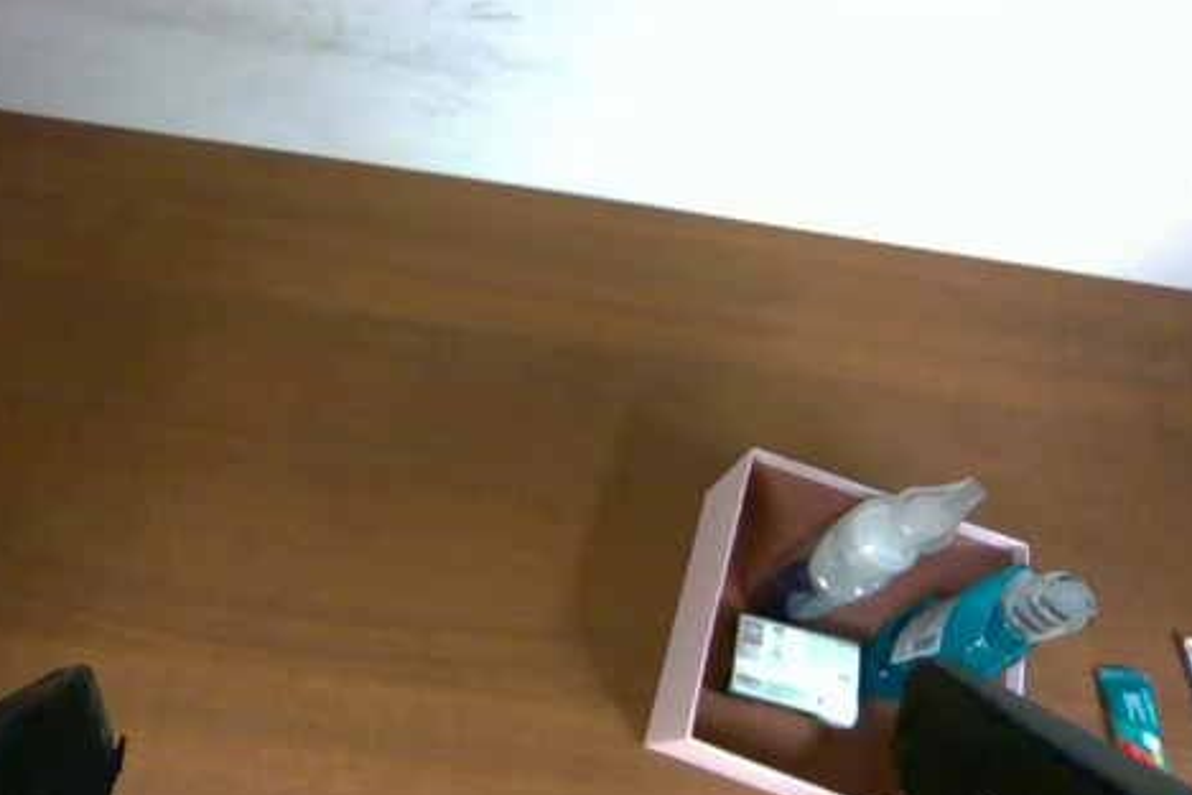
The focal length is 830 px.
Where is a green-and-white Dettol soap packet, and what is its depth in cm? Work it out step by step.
Location: (793, 663)
Opposite edges: (737, 655), (856, 686)
Span in the image = √((856 − 737)² + (686 − 655)²) = 123 px
Physical span ≈ 8.2 cm
Distance from the camera = focal length × physical span / span in the image = 830 × 8.2 / 123 = 55.3 cm
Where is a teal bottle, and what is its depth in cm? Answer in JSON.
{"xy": [979, 630], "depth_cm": 47.5}
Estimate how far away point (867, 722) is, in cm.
56.7
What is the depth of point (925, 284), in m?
0.741
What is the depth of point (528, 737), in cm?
54.1
